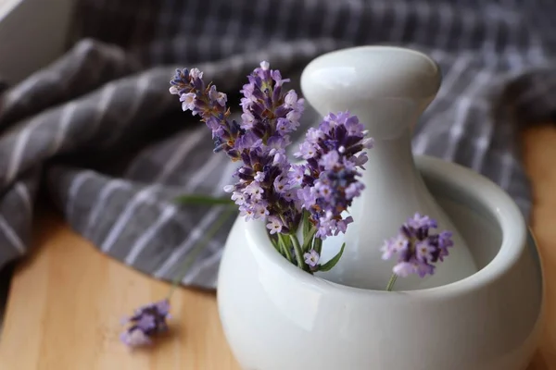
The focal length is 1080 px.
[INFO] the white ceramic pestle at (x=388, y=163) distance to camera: 13.0 inches
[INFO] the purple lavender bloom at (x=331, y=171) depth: 10.0 inches
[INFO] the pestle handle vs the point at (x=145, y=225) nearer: the pestle handle
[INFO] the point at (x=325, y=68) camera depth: 12.5 inches
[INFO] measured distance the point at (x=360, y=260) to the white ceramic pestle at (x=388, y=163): 1.2 inches
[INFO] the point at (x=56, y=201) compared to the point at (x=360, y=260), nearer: the point at (x=360, y=260)
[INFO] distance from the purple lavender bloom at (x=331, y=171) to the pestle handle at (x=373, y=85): 2.5 inches
